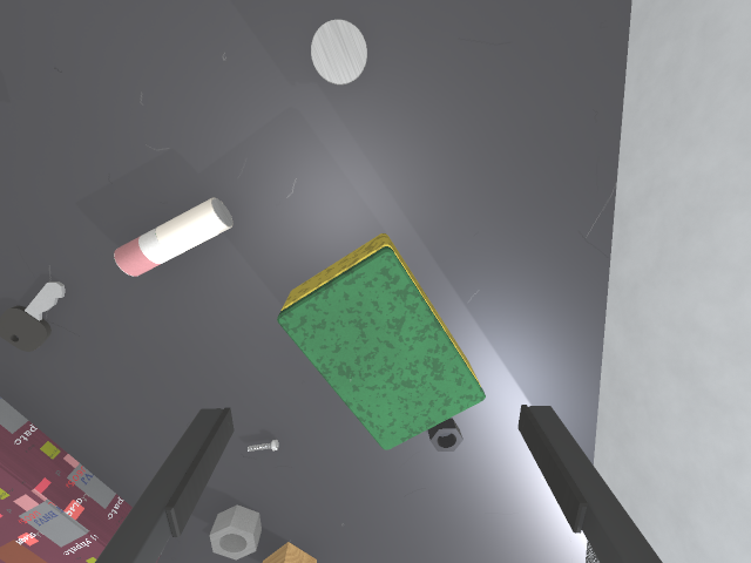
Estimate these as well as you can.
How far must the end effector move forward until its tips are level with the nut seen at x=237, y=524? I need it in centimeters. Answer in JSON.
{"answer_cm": 5.3}
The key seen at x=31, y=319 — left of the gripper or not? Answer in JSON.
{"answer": true}
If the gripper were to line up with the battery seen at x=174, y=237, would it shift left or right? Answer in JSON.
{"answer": "left"}
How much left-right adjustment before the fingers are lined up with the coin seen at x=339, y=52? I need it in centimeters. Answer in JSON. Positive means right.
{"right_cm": -1.4}
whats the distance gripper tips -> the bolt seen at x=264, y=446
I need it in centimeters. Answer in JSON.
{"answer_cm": 11.1}
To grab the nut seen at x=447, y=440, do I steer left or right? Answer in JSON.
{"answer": "right"}
